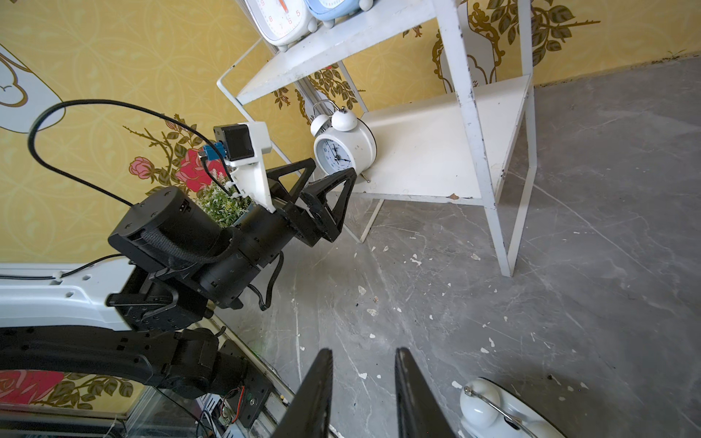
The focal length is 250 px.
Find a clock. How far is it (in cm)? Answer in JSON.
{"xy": [344, 142], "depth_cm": 32.8}
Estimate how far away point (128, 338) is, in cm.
31.1
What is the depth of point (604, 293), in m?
0.29
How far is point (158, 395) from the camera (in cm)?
57.3
